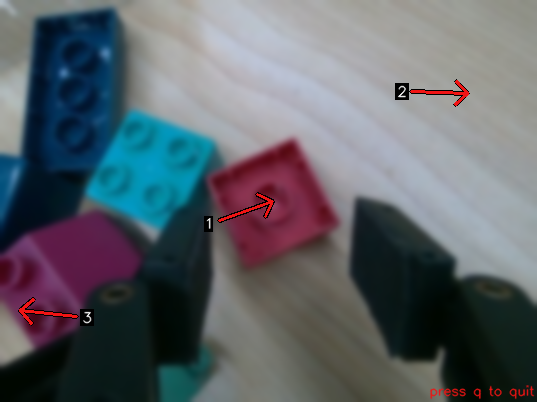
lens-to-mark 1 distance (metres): 0.116
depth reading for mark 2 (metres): 0.132
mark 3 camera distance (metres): 0.091
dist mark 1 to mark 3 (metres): 0.075
